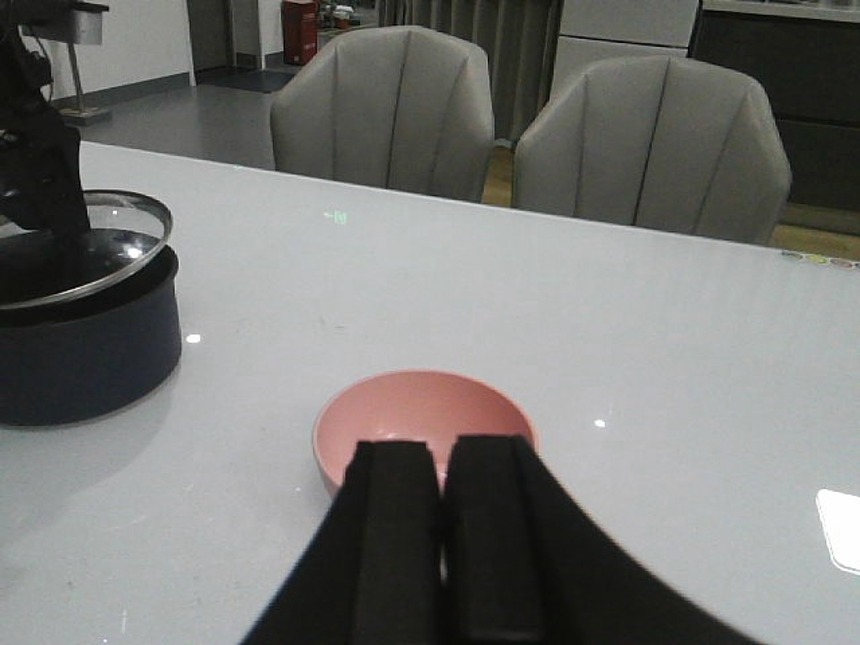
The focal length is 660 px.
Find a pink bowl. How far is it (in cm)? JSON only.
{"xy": [427, 406], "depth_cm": 46.1}
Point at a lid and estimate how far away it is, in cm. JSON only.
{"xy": [46, 269], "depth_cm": 46.6}
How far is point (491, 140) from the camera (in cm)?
127.4
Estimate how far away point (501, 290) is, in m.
0.707
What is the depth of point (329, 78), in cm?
139.5
